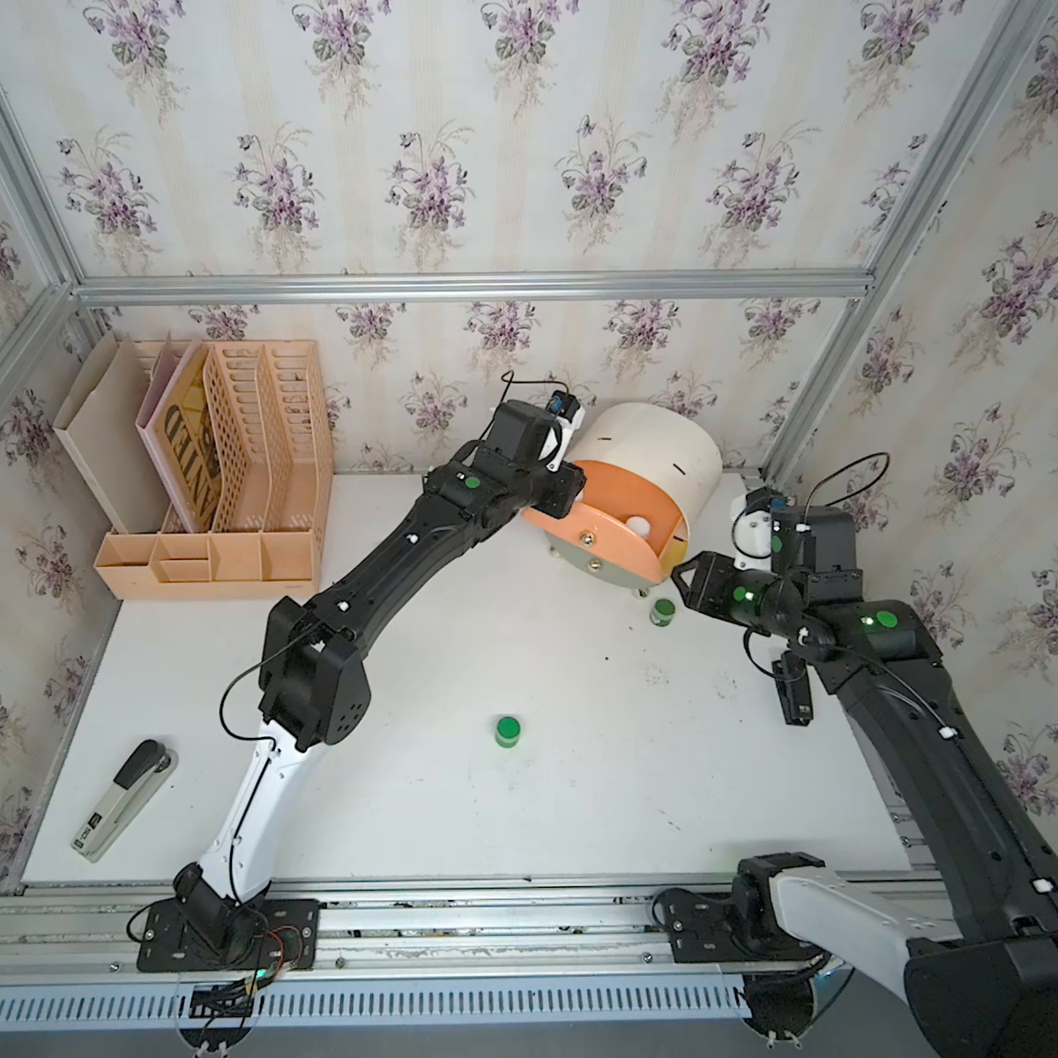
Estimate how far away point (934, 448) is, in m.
0.880
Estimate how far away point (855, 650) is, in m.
0.495
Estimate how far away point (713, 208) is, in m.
0.916
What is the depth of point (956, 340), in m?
0.856
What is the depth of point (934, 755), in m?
0.448
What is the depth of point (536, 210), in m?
0.917
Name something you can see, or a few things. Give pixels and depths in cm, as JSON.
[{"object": "beige desk file organizer", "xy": [247, 458], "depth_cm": 121.7}, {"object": "green paint can near cabinet", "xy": [660, 615], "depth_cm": 100.2}, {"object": "green paint can", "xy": [509, 727], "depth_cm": 88.1}]
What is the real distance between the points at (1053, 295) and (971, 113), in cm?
25.6
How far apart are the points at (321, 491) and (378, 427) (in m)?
0.160
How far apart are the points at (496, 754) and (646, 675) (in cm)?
25.9
